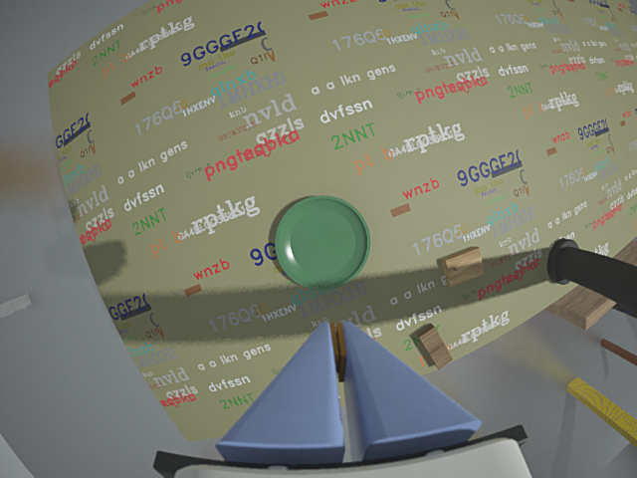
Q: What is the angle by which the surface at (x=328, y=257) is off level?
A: ~0°
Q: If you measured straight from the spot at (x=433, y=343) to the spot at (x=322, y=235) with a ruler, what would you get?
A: ~25 centimeters
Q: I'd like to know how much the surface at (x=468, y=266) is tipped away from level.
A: ~0°
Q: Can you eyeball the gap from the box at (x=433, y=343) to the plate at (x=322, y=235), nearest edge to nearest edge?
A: ~15 centimeters
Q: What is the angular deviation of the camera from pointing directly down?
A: ~8°
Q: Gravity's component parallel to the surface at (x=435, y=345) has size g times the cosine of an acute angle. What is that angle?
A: ~90°
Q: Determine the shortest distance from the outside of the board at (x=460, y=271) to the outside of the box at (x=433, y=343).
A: ~7 centimeters
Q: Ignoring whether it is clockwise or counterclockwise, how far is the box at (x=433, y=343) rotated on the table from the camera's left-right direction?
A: ~56°
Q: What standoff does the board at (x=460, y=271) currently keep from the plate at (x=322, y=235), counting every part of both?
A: ~12 centimeters
